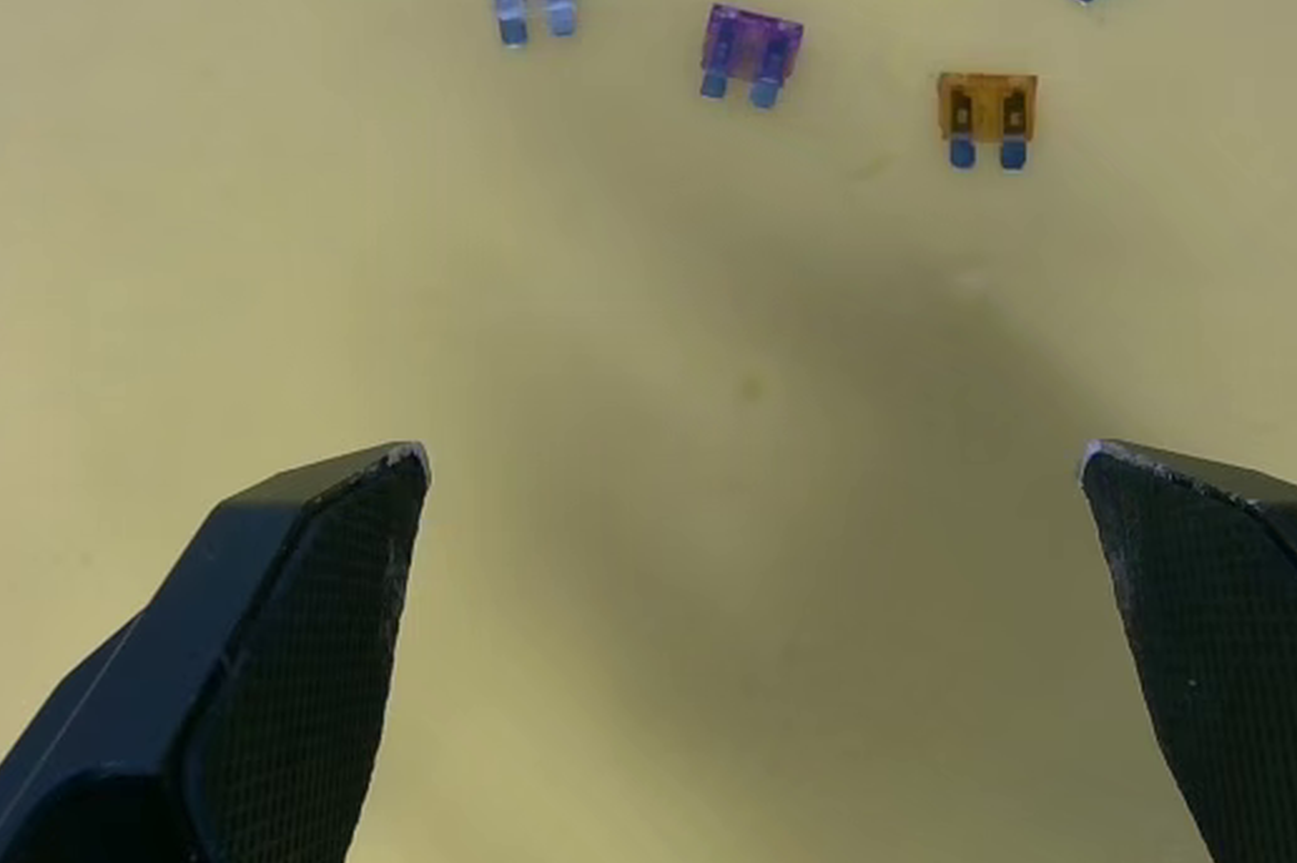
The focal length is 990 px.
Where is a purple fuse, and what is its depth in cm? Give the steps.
Pixel: (748, 46)
Edge pixels: (704, 47), (792, 69)
Apparent span = sqrt((792 - 704)**2 + (69 - 47)**2) = 91 px
Physical span ~ 1.8 cm
Distance from the camera = focal length * physical span / apparent span = 990 * 1.8 / 91 = 19.6 cm
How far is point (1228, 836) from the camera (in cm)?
7.7
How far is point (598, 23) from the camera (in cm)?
20.5
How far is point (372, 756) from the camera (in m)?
0.088
